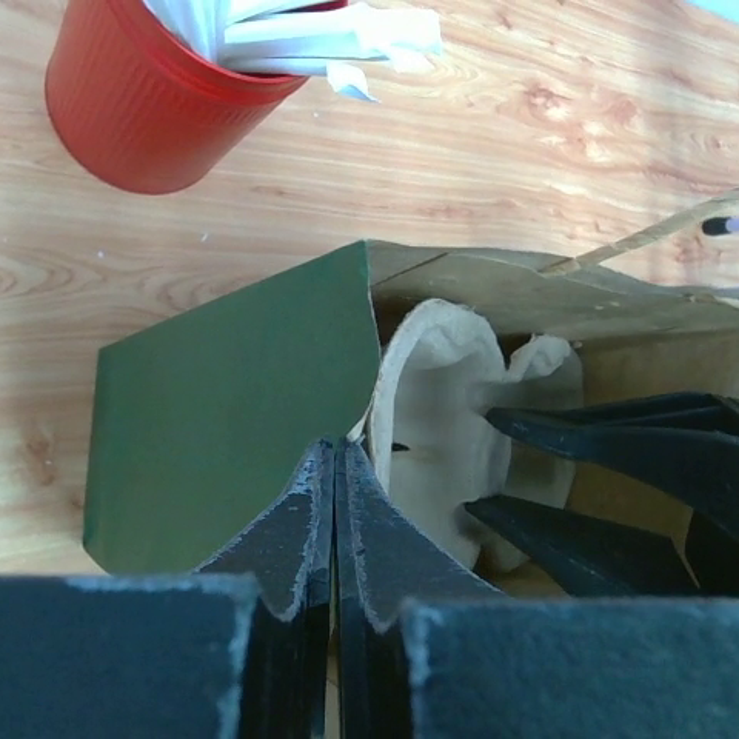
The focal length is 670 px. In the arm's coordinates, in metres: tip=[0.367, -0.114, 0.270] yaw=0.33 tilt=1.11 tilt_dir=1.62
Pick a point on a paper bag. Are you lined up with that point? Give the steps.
Paper bag: at (240, 381)
Where the gripper would land if lowered straight down: (205, 458)
Offset right in the image ≈ 0.004 m
Offset up in the image ≈ 0.025 m
Image right, in the arm's axes = (cos(yaw), sin(yaw)) = (cos(0.33), sin(0.33)) = (0.946, 0.324)
Image up, in the arm's axes = (-sin(yaw), cos(yaw)) = (-0.324, 0.946)
Move = offset right × image right + offset up × image up = 0.004 × (0.946, 0.324) + 0.025 × (-0.324, 0.946) = (-0.004, 0.025) m
Goal = tip + move = (0.367, -0.114) + (-0.004, 0.025) = (0.363, -0.089) m
Length of the move = √((-0.004)² + 0.025²) = 0.025 m
Lined up (within 0.02 m)? 0.025 ≥ 0.02, so no
